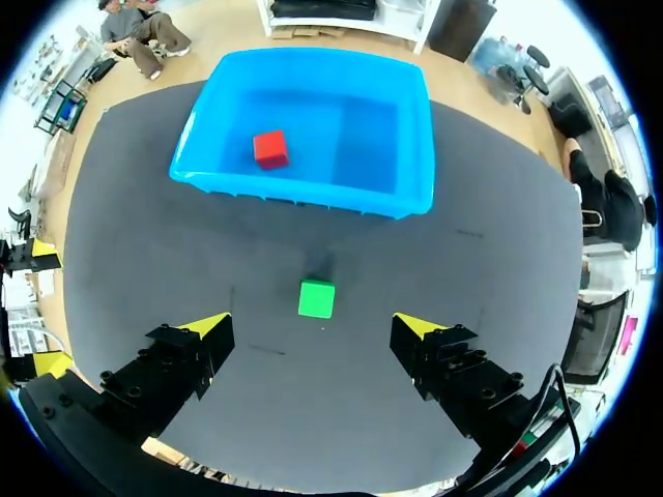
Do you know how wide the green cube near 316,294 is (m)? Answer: 0.029
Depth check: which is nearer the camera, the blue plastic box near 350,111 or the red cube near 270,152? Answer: red cube
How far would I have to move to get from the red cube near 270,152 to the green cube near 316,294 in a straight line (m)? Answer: 0.141
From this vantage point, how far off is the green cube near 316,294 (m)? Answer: 0.189
